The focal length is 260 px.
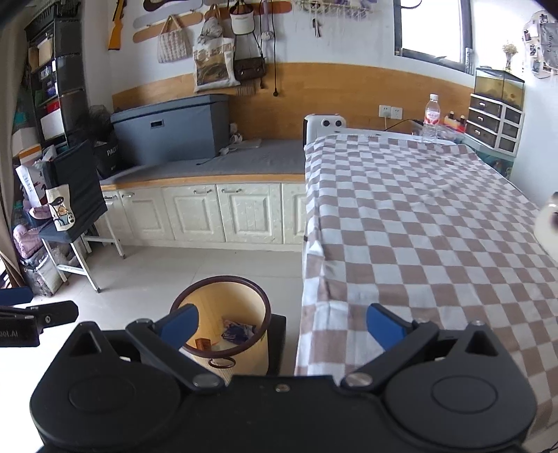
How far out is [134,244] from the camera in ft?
5.389

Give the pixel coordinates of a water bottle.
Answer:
[431, 116]

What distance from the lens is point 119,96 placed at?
59.63 inches

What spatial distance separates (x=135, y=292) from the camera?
129.3cm

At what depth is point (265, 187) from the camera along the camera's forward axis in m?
1.310

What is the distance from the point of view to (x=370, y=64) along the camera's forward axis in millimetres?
1337

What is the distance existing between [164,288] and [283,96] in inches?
55.12

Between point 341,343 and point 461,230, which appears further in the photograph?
point 461,230

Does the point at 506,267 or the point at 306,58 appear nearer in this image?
the point at 506,267

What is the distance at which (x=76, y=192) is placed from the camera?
1.025 meters

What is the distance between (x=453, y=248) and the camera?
0.361 m

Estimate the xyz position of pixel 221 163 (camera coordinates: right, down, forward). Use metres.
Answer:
(-0.351, -0.437, 1.366)

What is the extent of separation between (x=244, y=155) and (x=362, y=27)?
1.171 meters

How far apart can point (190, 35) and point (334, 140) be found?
1408mm

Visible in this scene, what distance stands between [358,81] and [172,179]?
4.291ft

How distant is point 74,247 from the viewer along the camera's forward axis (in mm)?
1082

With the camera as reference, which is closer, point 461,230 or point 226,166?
point 461,230

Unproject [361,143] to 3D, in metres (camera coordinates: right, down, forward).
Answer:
(0.262, -0.338, 0.822)

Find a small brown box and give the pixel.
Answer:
(203,344)
